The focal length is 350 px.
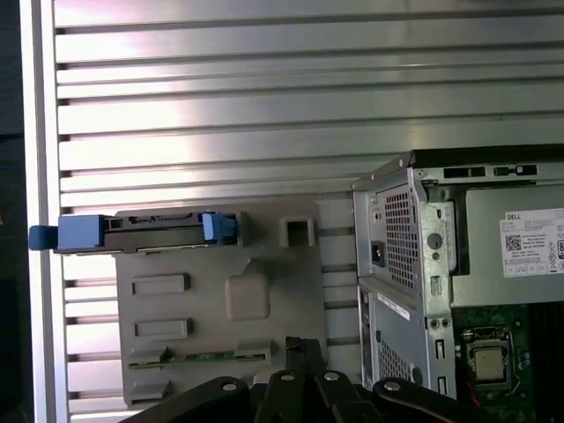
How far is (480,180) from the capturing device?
21.6 cm

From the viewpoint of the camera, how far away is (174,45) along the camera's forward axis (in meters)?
0.38

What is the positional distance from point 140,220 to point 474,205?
21.6 cm

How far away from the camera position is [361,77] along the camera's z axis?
388 millimetres

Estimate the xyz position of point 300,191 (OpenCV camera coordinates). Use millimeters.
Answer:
(19, -26, 382)

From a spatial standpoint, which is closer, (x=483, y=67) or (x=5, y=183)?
(x=483, y=67)

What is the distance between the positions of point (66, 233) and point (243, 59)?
26.6 cm

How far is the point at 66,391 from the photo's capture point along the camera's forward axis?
1.205ft

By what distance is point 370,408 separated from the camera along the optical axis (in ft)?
0.29

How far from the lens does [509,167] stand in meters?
0.22

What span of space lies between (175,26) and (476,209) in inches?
14.11

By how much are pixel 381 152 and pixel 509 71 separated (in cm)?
17.8

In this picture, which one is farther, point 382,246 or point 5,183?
point 5,183

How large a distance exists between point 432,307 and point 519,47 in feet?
1.18

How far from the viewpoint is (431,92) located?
0.39 m

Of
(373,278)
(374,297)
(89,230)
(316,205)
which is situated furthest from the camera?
(316,205)

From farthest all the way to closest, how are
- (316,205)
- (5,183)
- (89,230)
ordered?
(5,183) > (316,205) > (89,230)

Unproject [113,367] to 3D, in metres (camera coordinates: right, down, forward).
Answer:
(-0.181, 0.162, 0.370)

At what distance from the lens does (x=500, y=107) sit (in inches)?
15.42

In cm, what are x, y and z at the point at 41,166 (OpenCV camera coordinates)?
(-26.4, -5.4, 37.8)

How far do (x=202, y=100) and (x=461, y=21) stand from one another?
0.31 m

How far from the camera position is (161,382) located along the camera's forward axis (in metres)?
0.36

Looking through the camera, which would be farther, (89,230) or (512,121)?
(512,121)
